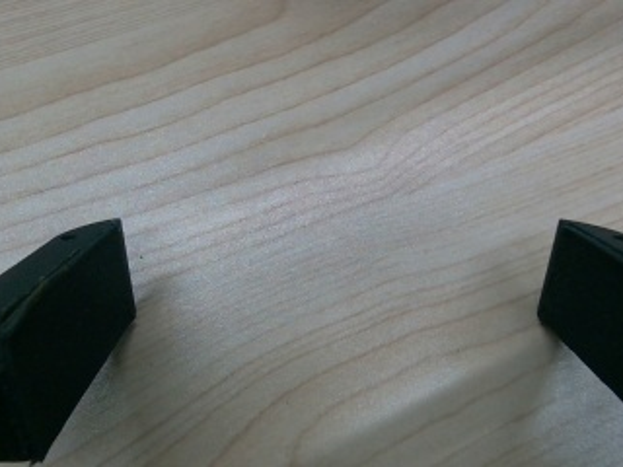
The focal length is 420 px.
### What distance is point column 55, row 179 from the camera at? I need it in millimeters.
135 mm.

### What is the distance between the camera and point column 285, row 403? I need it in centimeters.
10.9 cm.

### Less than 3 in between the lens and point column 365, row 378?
No.

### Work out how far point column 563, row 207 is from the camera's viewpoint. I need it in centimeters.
13.8 cm.

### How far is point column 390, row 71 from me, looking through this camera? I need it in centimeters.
16.1 cm.

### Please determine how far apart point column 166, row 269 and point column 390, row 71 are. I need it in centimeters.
10.9 cm.

